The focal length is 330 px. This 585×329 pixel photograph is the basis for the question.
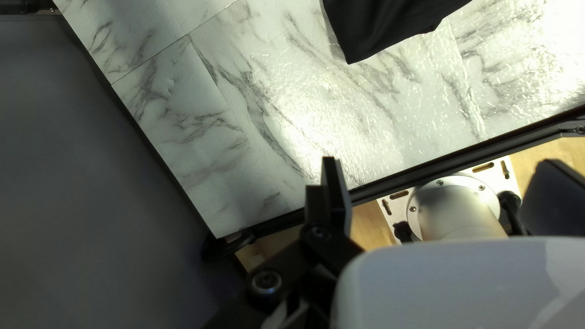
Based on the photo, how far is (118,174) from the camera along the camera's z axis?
49.8 cm

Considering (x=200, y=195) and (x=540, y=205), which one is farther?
(x=200, y=195)

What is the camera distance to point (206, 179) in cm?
55.2

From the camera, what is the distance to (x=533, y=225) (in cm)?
14.1

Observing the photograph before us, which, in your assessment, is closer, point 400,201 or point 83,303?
point 83,303

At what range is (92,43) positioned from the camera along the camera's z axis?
0.49m

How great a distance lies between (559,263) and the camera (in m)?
0.07

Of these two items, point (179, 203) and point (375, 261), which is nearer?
point (375, 261)

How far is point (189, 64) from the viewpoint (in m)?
0.47

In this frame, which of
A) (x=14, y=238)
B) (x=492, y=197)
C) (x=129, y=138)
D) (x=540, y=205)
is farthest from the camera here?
(x=129, y=138)

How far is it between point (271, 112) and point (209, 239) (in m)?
0.27

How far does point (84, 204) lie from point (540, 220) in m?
0.48

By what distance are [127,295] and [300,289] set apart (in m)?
0.44

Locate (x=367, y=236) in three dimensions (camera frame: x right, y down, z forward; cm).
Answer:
(12.1, 10.5, 54.3)

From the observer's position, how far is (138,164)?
1.755 feet

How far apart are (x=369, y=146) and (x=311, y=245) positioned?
39.4 cm

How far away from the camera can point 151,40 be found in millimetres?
468

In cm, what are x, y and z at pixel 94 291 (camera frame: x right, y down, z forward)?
(-24.9, 14.9, 41.0)

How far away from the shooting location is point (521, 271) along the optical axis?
0.07m

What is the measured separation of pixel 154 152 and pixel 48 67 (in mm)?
183

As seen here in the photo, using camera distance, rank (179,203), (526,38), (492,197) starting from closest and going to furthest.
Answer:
(526,38), (492,197), (179,203)

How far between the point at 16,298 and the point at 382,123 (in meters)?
0.47

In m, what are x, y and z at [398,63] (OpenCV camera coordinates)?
(0.133, -0.139, 0.420)
